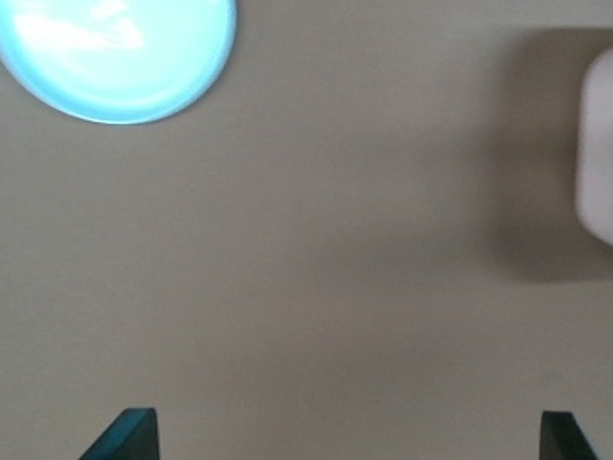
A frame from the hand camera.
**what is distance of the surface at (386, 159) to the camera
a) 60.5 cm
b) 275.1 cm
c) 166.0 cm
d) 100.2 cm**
a

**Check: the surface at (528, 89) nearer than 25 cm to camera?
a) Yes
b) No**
b

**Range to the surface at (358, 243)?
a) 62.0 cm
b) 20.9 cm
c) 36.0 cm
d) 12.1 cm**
a

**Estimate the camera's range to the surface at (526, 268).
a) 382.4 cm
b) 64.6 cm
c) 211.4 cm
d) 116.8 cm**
b

